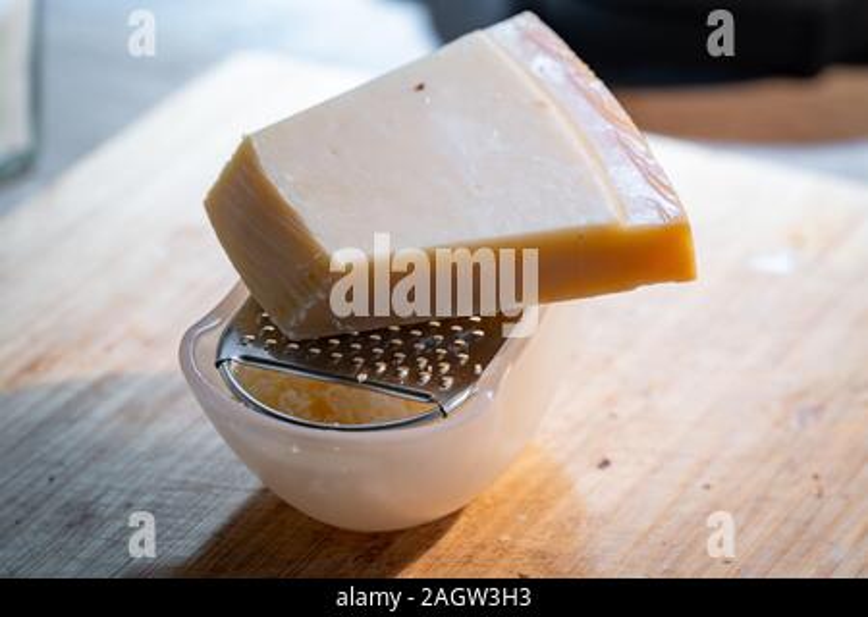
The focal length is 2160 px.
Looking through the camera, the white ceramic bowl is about 57.2cm away.
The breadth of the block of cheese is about 7.1cm.
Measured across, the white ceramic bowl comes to 8.5cm.
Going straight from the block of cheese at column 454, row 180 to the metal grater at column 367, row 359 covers 5.4cm.
